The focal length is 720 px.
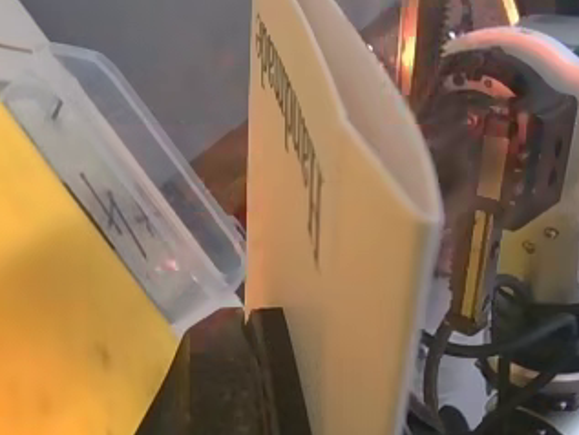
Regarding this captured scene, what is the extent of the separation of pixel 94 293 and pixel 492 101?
0.799 feet

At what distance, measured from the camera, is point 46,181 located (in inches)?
16.60

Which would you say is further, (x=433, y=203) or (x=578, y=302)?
(x=578, y=302)

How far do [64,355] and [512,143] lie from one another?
0.214 metres

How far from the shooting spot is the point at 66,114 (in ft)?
1.494

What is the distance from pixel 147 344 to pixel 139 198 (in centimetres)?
10.6

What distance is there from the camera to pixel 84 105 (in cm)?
45.3

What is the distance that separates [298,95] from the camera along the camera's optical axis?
0.244 ft

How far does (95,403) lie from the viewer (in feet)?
1.050

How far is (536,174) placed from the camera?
0.221m

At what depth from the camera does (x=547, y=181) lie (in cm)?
22.7

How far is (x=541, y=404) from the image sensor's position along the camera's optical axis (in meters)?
0.334

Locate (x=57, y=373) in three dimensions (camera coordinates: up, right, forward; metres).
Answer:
(-0.069, -0.104, 0.309)

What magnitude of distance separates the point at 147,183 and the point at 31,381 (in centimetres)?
19.8

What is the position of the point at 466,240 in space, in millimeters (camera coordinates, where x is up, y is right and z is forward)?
(-8, 55, 237)

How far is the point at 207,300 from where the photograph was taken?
18.64 inches

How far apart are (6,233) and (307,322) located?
0.313 meters

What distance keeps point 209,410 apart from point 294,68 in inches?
1.39

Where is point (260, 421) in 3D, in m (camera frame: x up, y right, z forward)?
(-0.019, -0.003, 0.065)
